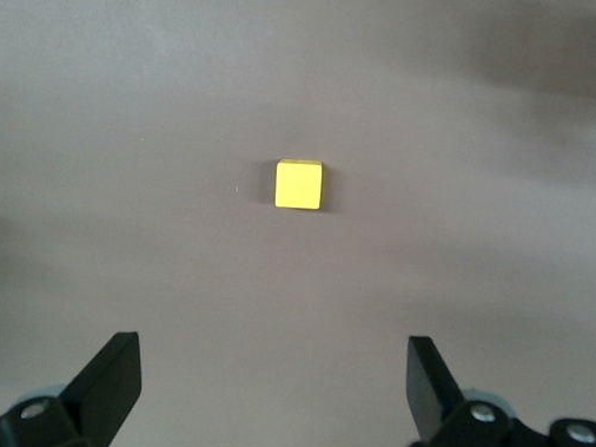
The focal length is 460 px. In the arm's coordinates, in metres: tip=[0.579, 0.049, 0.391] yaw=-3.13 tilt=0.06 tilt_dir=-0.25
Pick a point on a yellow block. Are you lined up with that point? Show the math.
Yellow block: pixel (298, 185)
Going straight down, the gripper lands at: (312, 203)
Error right in the image: about -0.016 m
Error up in the image: about 0.019 m
Image right, in the arm's axes = (cos(yaw), sin(yaw)) = (cos(-3.13), sin(-3.13)) = (-1.000, -0.012)
Image up, in the arm's axes = (-sin(yaw), cos(yaw)) = (0.012, -1.000)
Move = error right * image right + error up * image up = -0.016 * (-1.000, -0.012) + 0.019 * (0.012, -1.000) = (0.016, -0.019) m
New position = tip + move = (0.579, 0.049) + (0.016, -0.019) = (0.595, 0.030) m
Length of the move = sqrt(0.016^2 + (-0.019)^2) = 0.025 m
Lined up (within 0.02 m)? 0.025 >= 0.02, so no
